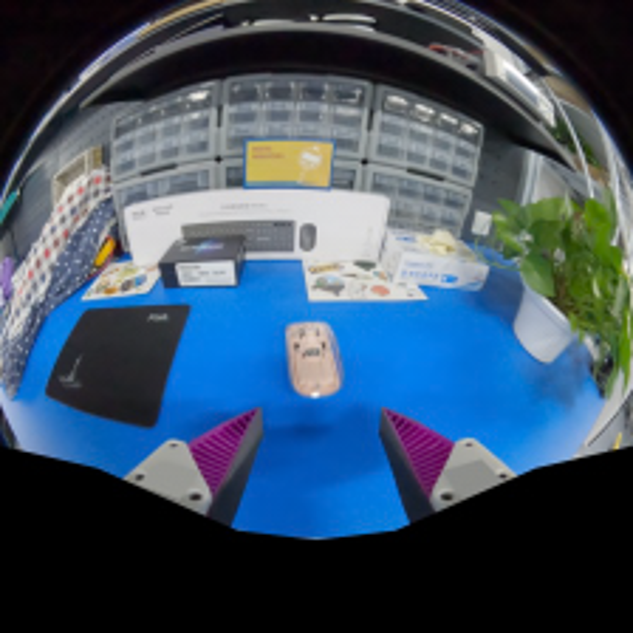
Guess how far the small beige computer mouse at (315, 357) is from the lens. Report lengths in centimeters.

Depth: 27.2 centimeters.

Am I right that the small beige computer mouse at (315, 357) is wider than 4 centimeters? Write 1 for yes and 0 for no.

1

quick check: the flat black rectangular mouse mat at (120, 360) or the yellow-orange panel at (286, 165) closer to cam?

It's the flat black rectangular mouse mat.

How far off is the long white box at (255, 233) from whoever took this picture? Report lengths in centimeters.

43.2 centimeters.

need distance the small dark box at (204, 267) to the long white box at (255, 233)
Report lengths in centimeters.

12.0 centimeters

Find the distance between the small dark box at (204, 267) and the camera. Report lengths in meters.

I'd say 0.366 meters.

